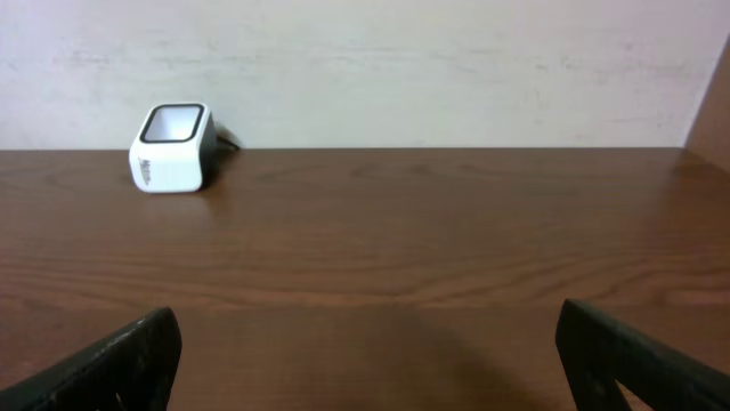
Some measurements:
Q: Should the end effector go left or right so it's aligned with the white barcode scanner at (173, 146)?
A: left
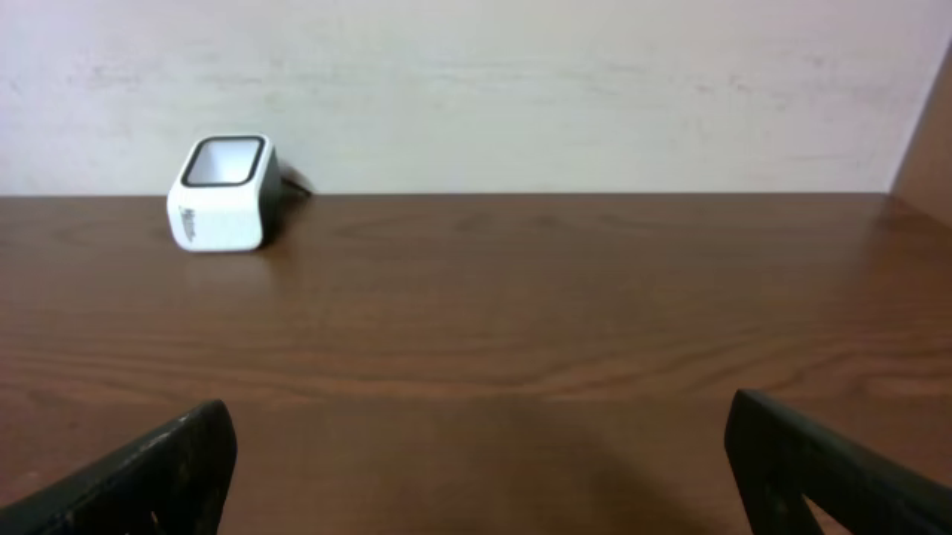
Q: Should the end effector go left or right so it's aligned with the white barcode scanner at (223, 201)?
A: left
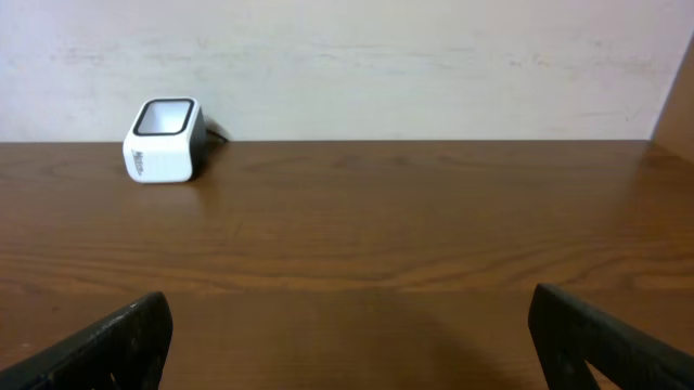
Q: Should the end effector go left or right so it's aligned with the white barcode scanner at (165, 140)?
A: left
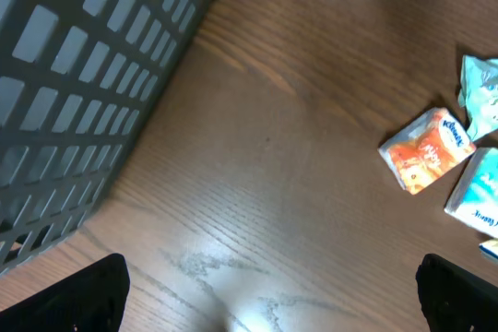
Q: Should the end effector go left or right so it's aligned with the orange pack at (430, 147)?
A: right
